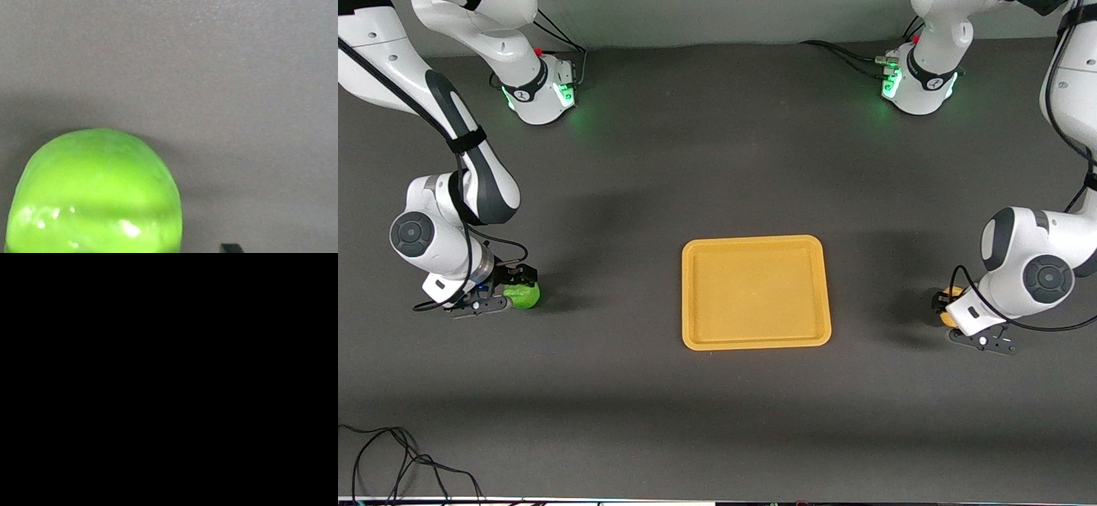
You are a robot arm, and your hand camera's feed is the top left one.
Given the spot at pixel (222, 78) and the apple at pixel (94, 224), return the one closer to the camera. the apple at pixel (94, 224)
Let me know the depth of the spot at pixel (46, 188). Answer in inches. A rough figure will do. 5 inches
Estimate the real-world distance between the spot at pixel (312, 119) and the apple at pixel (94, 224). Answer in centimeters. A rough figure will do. 13 centimeters
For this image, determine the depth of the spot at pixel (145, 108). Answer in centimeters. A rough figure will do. 20 centimeters
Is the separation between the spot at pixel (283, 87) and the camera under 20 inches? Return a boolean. true
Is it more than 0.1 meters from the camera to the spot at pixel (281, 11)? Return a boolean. true
